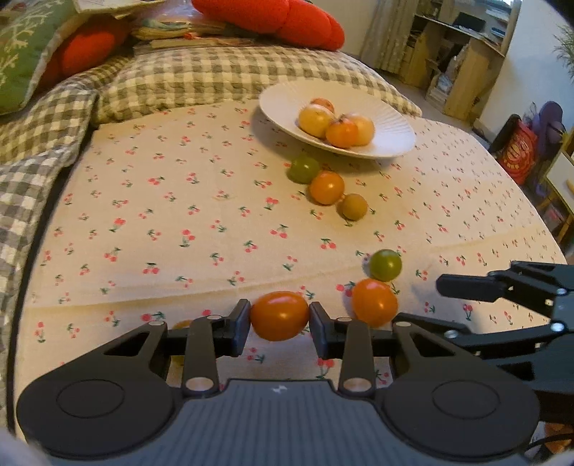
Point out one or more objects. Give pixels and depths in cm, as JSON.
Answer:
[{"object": "orange fruit", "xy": [280, 315], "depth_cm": 13.6}, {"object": "green fruit", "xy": [386, 265], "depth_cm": 20.4}, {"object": "cherry-print cloth", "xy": [161, 233], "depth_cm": 22.1}]

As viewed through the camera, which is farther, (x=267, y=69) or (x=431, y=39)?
(x=431, y=39)

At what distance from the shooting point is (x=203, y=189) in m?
0.258

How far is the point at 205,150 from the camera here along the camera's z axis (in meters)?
0.298

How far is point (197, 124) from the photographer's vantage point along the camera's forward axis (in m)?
0.323

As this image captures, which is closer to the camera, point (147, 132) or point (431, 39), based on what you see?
point (147, 132)

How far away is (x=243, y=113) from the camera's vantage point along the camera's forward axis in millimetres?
349

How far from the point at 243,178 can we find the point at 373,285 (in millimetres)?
170

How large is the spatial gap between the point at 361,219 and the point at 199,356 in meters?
0.220

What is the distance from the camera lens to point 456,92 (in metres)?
1.387

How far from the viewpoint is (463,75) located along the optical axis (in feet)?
4.121

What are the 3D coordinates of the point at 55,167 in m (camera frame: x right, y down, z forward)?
(-0.249, -0.087, 0.211)

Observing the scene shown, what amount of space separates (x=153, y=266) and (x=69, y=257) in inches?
3.68

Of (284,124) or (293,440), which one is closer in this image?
(293,440)

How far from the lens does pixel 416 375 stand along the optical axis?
0.189ft

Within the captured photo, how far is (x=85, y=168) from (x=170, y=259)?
19.6 centimetres

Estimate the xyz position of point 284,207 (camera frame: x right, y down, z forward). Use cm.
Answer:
(0.5, -3.7, 25.5)

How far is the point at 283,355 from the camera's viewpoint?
173 millimetres
